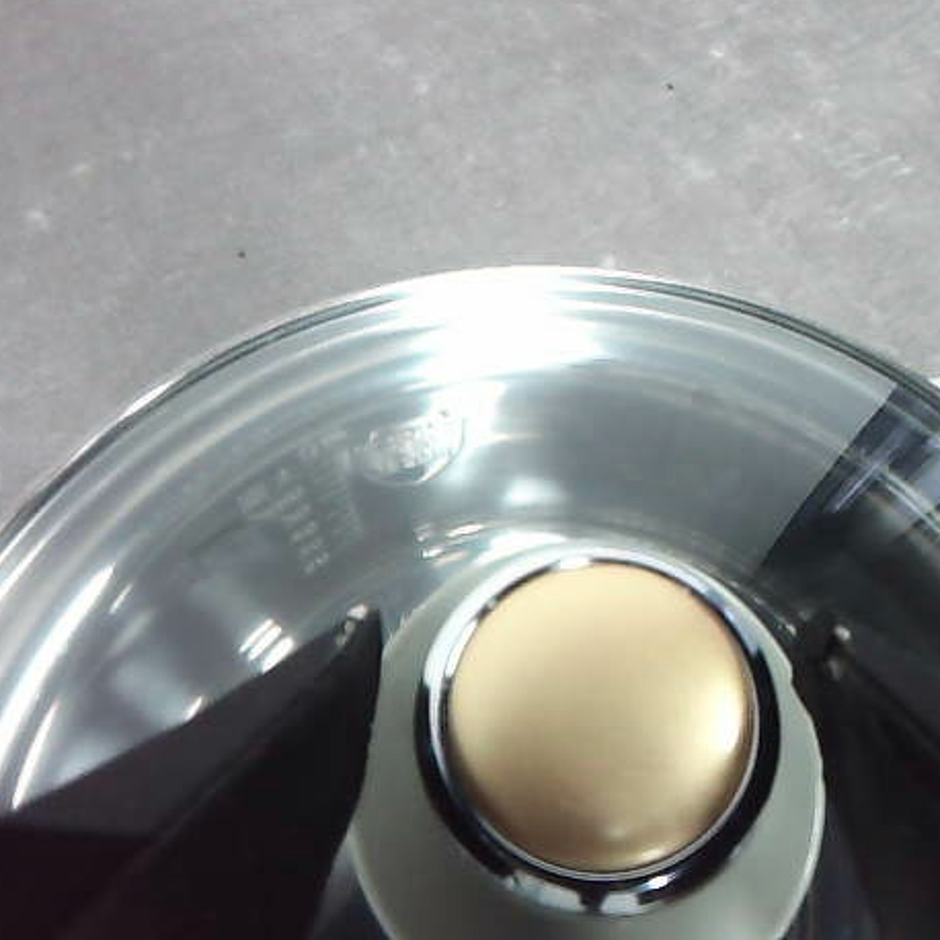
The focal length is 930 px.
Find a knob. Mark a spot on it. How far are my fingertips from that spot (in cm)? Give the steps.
Where the fingertips would meet: pixel (591, 637), depth ≈ 13.3 cm
Knob: pixel (598, 721), depth ≈ 11.5 cm
Forward = object depth − fingertip depth = 11.5 − 13.3 = -1.8 cm
Right of the fingertips ≈ 0.1 cm
Down from the fingertips ≈ 0.7 cm
Distance = √(forward² + right² + down²) = √((-1.8)² + 0.1² + 0.7²) = 1.9 cm
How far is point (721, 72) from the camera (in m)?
0.48
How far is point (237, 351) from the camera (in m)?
0.21
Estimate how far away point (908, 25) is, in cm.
50.7
